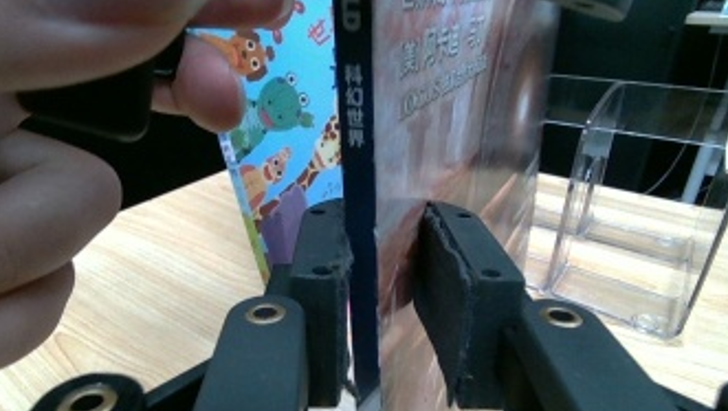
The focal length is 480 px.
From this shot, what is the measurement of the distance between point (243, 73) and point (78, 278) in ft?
0.724

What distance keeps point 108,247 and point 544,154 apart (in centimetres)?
189.9

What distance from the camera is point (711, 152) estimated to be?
1.562m

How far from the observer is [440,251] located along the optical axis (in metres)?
0.088

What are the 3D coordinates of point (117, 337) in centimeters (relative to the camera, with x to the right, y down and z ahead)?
(-15.9, 8.5, 29.7)

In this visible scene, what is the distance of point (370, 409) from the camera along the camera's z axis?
0.293 feet

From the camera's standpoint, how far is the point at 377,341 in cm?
8.4

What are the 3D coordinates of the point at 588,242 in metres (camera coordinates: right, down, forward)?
(0.188, 0.032, 0.406)

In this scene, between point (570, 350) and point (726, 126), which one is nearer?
point (570, 350)

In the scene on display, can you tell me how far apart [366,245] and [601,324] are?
0.037m

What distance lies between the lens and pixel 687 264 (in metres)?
0.336

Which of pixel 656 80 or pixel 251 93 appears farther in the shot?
pixel 656 80

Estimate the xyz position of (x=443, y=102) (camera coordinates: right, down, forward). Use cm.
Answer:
(1.6, -2.1, 9.8)

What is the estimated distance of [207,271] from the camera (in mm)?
365

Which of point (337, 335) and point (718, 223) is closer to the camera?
point (337, 335)

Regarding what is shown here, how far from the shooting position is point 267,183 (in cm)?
27.8

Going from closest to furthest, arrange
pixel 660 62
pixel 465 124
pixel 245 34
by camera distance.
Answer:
pixel 465 124, pixel 245 34, pixel 660 62

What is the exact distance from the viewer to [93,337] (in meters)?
0.297

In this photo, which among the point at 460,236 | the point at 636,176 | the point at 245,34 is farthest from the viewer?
the point at 636,176

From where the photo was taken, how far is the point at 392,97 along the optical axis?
7.5 centimetres

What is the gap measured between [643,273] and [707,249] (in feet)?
0.314

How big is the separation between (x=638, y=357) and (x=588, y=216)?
0.157m
